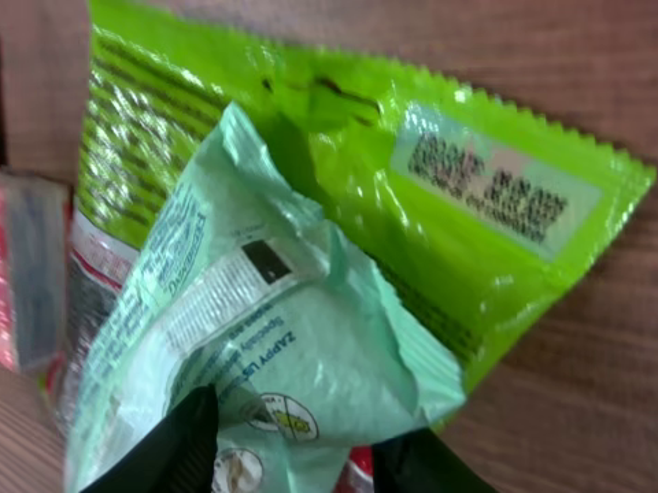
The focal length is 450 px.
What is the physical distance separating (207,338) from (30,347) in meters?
0.125

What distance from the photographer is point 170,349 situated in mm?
85

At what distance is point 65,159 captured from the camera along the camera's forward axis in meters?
0.169

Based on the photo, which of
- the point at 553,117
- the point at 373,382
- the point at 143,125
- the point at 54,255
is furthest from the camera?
the point at 54,255

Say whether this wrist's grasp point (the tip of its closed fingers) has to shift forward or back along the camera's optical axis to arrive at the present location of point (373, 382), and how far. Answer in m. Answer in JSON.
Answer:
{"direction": "back", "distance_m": 0.021}

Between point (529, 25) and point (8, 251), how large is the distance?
0.172m

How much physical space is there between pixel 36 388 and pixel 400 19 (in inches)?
8.98

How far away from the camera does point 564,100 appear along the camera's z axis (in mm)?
94

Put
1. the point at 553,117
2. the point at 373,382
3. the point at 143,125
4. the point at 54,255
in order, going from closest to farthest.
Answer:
the point at 373,382, the point at 553,117, the point at 143,125, the point at 54,255

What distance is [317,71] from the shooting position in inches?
3.83

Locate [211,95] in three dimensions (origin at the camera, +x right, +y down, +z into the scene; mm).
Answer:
(-30, -38, 110)

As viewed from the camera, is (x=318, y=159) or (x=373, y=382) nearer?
(x=373, y=382)

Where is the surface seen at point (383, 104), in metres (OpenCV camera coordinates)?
(0.011, -0.031, 0.097)

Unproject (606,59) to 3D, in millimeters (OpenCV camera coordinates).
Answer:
(54, -36, 90)

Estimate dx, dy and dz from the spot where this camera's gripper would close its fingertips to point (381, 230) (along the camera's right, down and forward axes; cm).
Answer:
(2.0, -3.8, 1.2)

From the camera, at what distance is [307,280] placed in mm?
80

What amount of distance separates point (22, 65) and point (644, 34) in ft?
0.675

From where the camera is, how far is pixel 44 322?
0.163 meters

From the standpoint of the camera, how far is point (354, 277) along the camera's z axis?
85 mm

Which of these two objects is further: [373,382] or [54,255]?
[54,255]

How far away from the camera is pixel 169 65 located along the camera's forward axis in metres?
0.113

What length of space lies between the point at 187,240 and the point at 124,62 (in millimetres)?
62

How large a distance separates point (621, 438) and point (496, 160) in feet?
0.217

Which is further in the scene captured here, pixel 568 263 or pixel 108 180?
pixel 108 180

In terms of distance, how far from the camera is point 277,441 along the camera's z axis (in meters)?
0.086

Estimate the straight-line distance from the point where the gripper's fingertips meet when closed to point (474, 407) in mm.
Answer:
48

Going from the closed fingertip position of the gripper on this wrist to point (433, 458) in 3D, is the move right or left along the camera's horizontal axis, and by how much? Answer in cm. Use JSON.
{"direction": "right", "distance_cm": 2.3}
